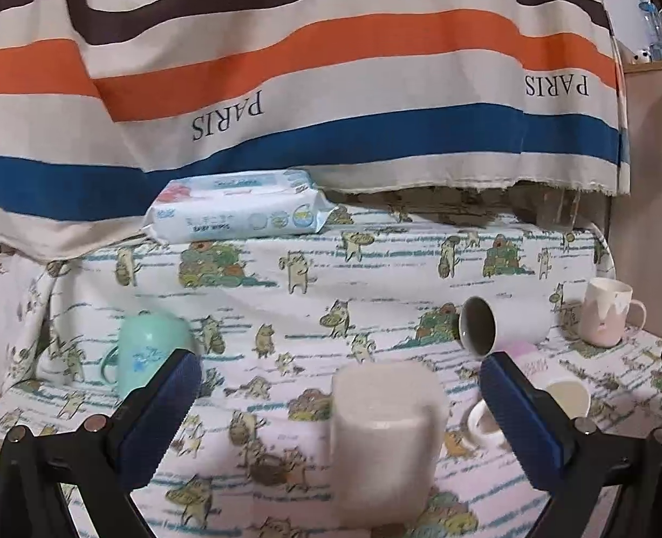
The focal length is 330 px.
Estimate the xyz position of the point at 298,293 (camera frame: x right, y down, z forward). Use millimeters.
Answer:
(-39, 29, 392)

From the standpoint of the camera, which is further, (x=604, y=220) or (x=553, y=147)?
(x=604, y=220)

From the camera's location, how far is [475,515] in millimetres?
174

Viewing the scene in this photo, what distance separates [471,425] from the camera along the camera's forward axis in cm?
26.3

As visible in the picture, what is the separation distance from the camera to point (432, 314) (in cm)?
44.5

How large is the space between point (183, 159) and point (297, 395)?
338 mm

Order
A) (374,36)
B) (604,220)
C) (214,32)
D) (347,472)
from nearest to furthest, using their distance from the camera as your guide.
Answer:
(347,472) → (214,32) → (374,36) → (604,220)

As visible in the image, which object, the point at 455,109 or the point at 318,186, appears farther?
the point at 318,186

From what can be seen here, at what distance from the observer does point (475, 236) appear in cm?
42.6

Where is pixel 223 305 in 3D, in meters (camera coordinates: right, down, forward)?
(-0.125, 0.043, 0.371)

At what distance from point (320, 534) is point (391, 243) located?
12.64 inches

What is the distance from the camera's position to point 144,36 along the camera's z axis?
0.280 metres

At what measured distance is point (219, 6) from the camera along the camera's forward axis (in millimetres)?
298

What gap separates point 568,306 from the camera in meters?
0.494

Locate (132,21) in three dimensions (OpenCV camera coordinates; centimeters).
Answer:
(-26.0, -31.5, 27.9)

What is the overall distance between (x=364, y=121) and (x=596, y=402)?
1.481 feet

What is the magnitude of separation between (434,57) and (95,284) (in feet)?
1.692

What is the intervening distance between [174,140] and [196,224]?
0.474 feet

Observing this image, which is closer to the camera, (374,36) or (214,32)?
(214,32)

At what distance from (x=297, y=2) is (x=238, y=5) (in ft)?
0.294

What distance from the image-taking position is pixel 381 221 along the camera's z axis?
473 millimetres

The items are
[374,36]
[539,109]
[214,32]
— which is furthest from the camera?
[539,109]

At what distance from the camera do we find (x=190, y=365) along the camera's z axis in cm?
10.3
